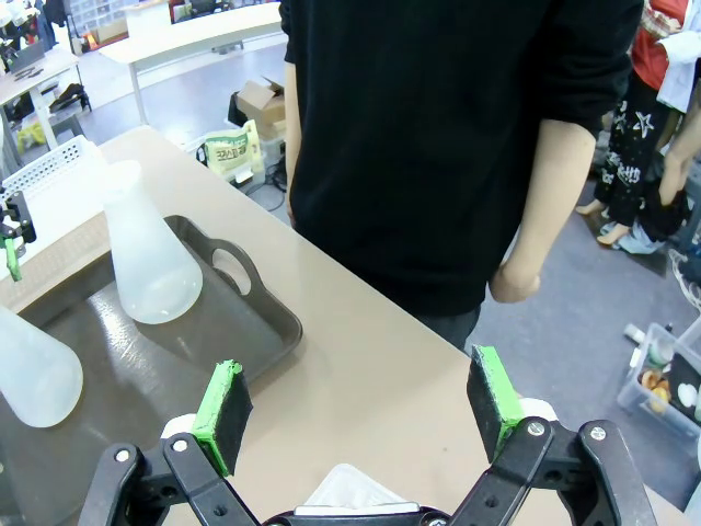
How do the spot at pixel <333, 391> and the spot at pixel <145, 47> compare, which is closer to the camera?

The spot at pixel <333, 391>

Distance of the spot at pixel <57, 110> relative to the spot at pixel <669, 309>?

4.8 m

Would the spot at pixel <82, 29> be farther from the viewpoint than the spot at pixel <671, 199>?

Yes

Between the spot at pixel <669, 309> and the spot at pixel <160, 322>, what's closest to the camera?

The spot at pixel <160, 322>

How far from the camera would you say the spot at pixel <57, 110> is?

2.8 m

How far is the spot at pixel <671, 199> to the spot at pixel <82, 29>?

7.1 m

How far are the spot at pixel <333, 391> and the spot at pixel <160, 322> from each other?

0.2 m

